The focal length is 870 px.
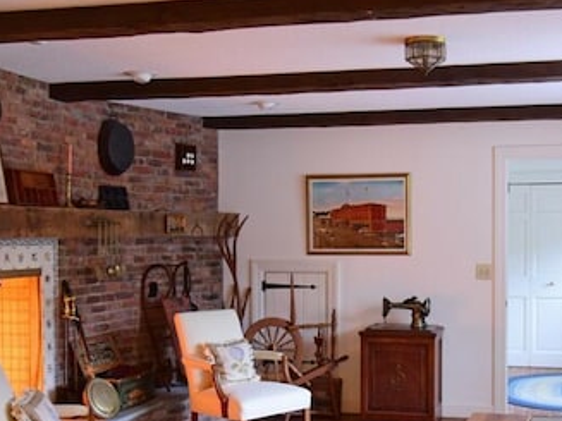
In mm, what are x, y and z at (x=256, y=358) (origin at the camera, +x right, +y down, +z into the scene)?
(-169, 1049, 6171)

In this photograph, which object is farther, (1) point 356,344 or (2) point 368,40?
(1) point 356,344

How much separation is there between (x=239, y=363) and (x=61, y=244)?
4.56 feet

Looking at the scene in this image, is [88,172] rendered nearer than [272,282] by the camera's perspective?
Yes

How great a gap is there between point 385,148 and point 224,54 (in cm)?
262

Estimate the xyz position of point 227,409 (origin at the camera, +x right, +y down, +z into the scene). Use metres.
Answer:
(-0.33, 1.25, 5.44)

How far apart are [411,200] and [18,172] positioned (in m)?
3.11

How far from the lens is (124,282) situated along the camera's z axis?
20.9ft

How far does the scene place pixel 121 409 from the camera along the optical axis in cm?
575

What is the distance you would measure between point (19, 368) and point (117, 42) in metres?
2.32

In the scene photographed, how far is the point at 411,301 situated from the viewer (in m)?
6.72

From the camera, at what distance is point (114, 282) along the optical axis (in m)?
6.25

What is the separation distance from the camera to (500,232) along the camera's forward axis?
6763 millimetres

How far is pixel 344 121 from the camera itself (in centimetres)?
693

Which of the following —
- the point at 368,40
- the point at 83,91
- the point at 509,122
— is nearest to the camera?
the point at 368,40

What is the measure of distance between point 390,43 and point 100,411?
2889 mm

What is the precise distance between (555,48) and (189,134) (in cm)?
345

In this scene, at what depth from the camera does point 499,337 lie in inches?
265

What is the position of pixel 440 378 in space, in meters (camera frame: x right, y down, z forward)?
(1.28, 1.35, 6.84)

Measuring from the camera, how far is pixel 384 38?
4290mm

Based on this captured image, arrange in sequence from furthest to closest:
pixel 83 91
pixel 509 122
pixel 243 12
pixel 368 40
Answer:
pixel 509 122 → pixel 83 91 → pixel 368 40 → pixel 243 12

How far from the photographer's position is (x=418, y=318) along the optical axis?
6661mm

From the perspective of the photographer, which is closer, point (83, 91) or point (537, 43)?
point (537, 43)
